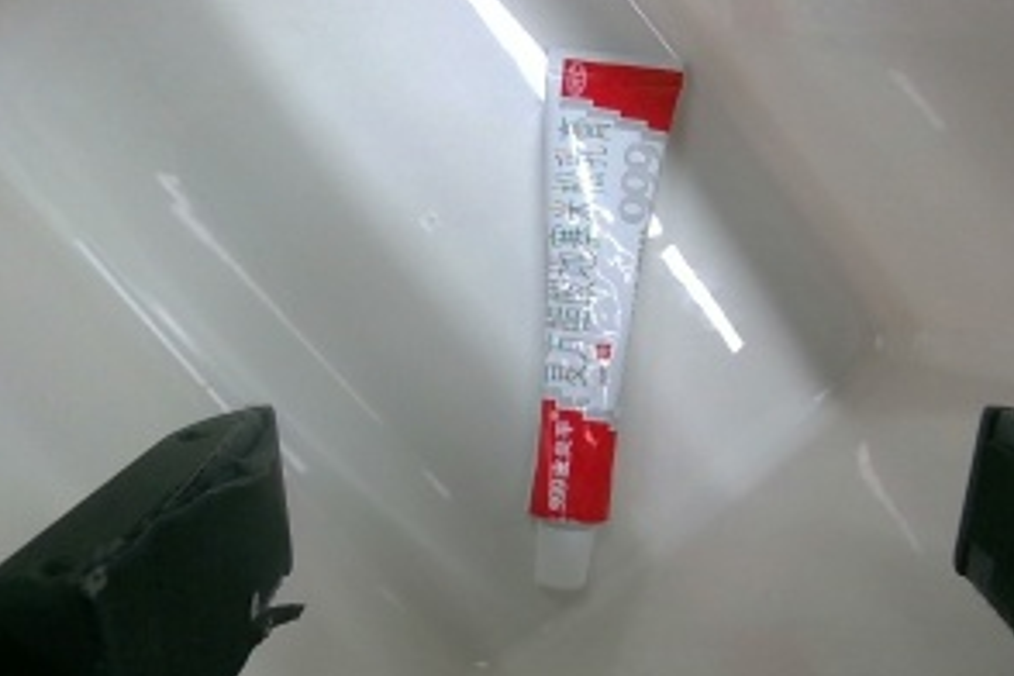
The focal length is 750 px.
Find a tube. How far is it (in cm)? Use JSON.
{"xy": [594, 308], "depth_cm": 19.7}
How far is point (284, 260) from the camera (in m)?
0.196
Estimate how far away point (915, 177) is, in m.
0.174
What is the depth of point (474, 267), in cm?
19.8
